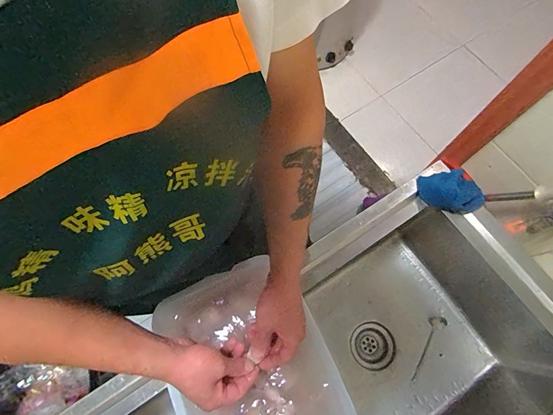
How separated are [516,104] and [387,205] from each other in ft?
1.63

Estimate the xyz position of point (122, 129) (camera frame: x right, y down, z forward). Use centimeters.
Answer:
(-10.7, -5.4, 22.2)

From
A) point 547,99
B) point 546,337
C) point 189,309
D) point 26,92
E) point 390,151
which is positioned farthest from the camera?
point 390,151

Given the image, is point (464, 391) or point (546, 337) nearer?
point (546, 337)

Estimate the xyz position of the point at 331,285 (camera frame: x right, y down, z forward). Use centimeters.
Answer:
(14.8, 20.7, 85.2)

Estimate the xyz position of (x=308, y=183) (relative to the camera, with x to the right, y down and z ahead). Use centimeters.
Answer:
(4.1, -3.0, 40.5)

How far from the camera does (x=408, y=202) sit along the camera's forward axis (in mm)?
687

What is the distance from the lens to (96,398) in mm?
561

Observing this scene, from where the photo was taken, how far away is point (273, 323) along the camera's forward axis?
466 mm

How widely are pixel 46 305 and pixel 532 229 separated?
893 mm

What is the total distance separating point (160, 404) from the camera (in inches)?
29.83

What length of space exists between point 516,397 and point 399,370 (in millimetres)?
244

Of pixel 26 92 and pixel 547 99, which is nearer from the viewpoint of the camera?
pixel 26 92

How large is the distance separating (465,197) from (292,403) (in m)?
0.52

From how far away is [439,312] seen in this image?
84.1cm

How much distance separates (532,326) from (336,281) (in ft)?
1.36

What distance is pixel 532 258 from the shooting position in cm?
67.1

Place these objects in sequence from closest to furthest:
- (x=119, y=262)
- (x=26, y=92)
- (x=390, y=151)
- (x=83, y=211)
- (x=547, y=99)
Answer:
(x=26, y=92) < (x=83, y=211) < (x=119, y=262) < (x=547, y=99) < (x=390, y=151)

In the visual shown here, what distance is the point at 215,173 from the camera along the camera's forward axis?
0.988 feet

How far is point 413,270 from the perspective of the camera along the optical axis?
0.88 m

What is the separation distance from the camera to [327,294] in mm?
841

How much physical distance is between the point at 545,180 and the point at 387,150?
78.2cm
